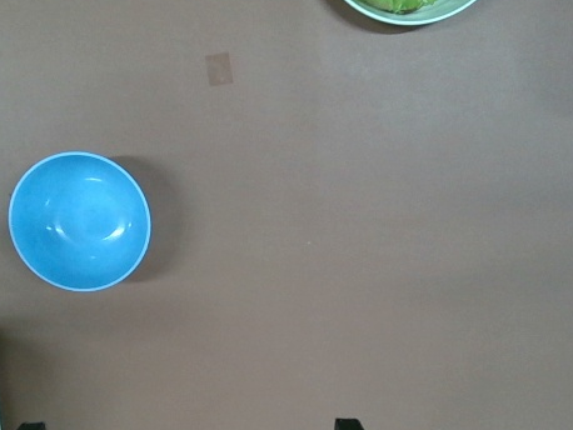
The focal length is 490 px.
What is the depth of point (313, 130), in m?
0.495
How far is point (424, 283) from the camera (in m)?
0.530
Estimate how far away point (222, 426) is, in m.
0.566
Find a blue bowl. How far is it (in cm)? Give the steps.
Position in the image: (79, 220)
Edges: (47, 157), (112, 286)
Span in the image = √((112 - 47)² + (286 - 157)²) = 144 px
Actual span ≈ 13.5 cm
Depth = focal length · actual span / span in the image = 490 · 13.5 / 144 = 45.9 cm
